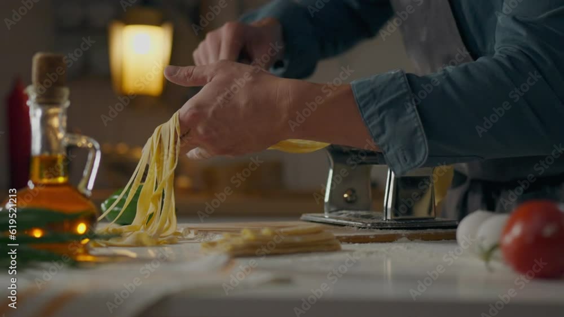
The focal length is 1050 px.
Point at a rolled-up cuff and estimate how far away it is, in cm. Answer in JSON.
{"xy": [392, 119], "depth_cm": 103.5}
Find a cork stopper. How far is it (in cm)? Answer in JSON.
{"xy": [49, 76], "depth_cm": 100.8}
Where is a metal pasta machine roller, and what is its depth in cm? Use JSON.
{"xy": [358, 200], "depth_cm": 129.2}
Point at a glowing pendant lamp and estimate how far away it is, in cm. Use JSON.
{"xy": [140, 51], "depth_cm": 266.3}
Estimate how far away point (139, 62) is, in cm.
267.6
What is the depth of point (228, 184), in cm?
288.1
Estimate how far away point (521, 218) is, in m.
0.85
